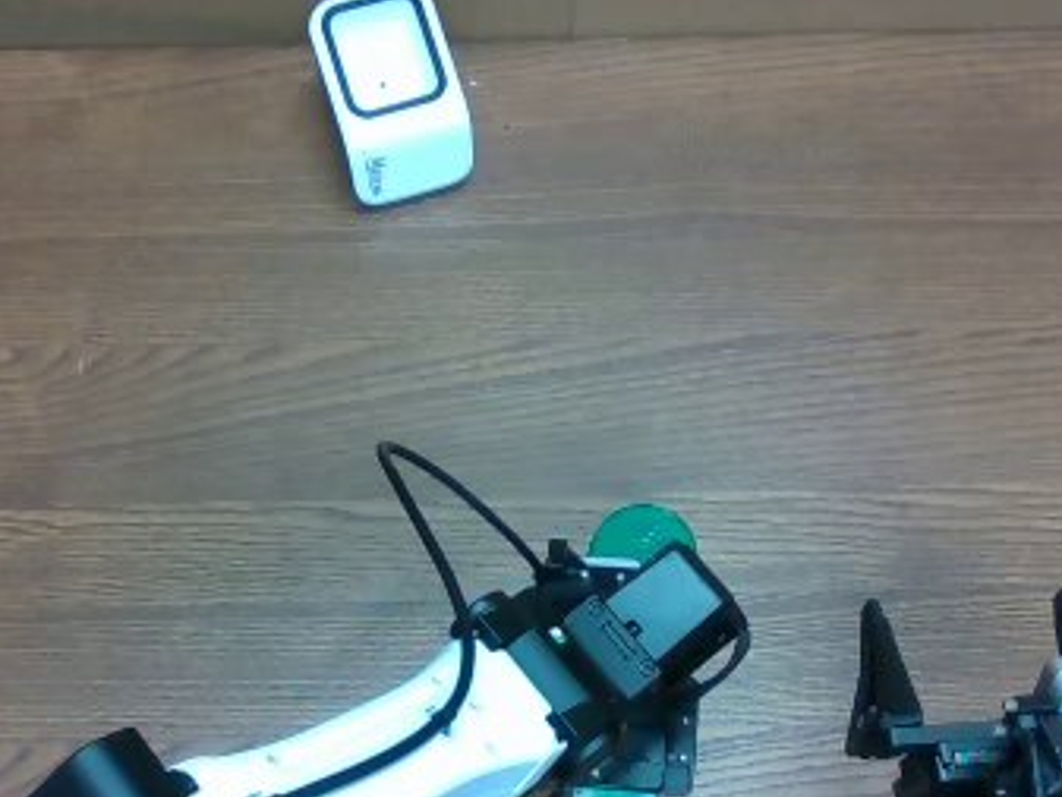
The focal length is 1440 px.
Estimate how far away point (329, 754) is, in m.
0.504
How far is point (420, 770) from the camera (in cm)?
52.4
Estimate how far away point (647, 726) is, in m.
0.775
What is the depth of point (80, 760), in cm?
44.8
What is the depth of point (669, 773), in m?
0.788
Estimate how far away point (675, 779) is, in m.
0.786
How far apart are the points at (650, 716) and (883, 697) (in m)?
0.129
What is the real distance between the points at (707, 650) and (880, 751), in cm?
10.6
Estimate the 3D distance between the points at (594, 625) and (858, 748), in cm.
16.4
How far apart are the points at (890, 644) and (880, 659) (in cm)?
1.2
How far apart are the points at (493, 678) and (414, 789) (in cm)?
7.5
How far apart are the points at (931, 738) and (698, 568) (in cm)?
14.4
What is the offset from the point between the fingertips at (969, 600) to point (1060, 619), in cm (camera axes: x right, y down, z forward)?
4.8, 1.0, 0.0
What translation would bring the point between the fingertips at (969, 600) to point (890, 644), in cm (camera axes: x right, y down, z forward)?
-4.9, 2.1, -2.7
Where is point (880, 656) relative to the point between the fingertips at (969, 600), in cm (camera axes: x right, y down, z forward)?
-5.5, 2.7, -3.1
